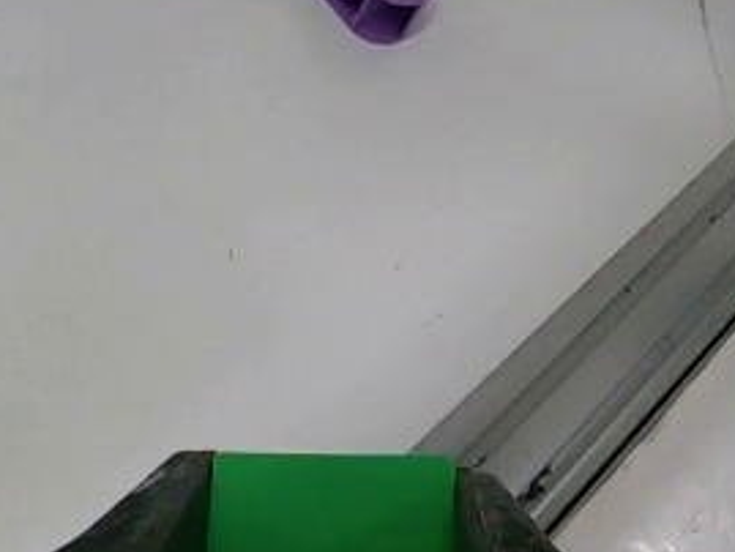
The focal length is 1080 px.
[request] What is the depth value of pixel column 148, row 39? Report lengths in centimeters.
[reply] About 47.5 centimeters from the camera.
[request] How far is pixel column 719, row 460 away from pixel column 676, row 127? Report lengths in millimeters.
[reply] My estimate is 178 millimeters.
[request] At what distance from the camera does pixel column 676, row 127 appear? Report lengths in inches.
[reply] Roughly 22.0 inches.
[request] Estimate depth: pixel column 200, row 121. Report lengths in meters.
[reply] Looks like 0.468 meters.
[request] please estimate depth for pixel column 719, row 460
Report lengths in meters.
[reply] 0.478 meters, roughly.
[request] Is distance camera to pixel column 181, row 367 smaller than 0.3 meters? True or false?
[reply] false
